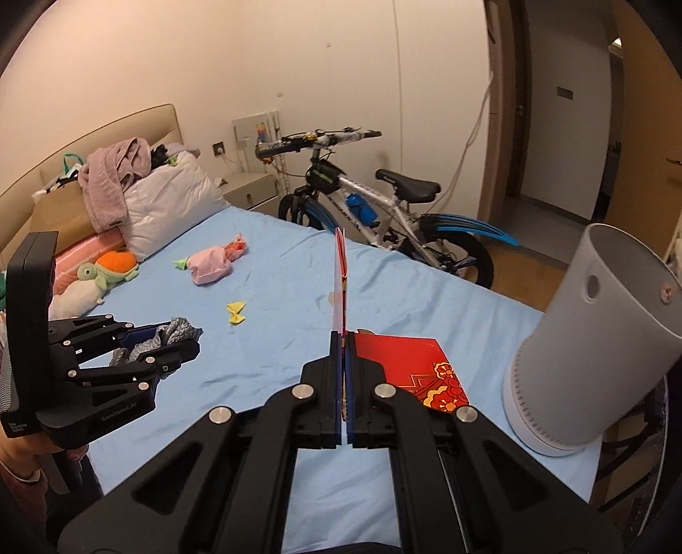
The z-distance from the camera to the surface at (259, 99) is 1411 millimeters.
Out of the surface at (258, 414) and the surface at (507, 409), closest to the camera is the surface at (258, 414).
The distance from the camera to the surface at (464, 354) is 429 millimeters.
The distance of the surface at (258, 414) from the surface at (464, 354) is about 453 millimeters.
